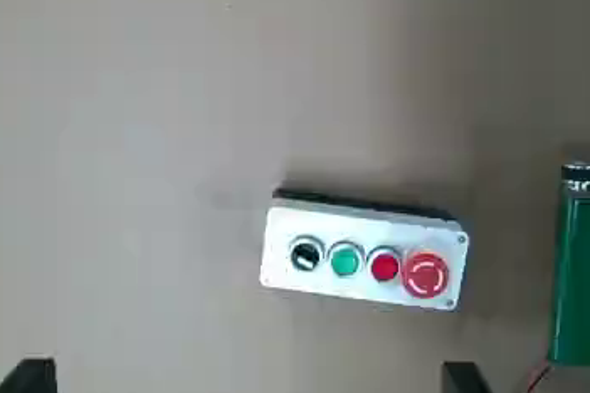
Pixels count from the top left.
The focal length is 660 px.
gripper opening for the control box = 80mm
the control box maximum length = 170mm
